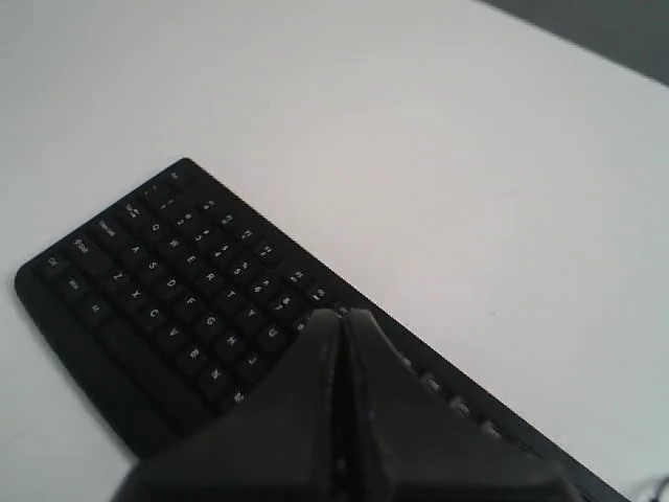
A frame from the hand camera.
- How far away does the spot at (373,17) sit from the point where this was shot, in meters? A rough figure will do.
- About 0.54 m.
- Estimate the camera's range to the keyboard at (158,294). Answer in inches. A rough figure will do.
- About 12 in.
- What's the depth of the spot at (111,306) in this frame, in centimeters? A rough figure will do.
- About 31 cm.
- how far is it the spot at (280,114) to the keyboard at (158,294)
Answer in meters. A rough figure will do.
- About 0.20 m.
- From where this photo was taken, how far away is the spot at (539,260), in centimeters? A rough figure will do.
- About 36 cm.
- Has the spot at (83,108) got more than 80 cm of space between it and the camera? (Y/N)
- N.
